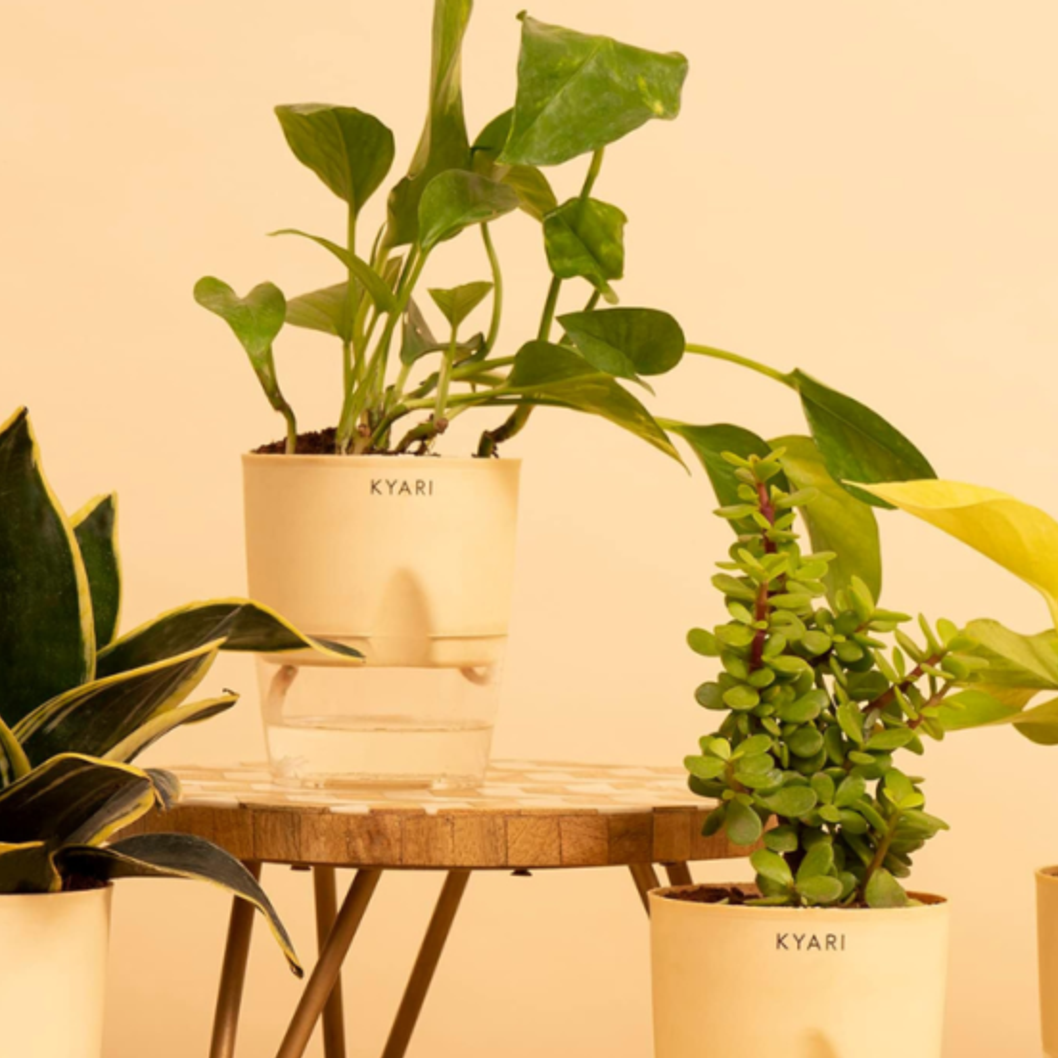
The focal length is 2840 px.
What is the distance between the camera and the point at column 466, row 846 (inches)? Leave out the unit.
39.0
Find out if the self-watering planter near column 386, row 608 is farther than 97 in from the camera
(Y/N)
N
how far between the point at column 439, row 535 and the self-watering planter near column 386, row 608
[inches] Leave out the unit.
1.4
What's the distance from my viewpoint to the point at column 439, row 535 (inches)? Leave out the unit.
42.4
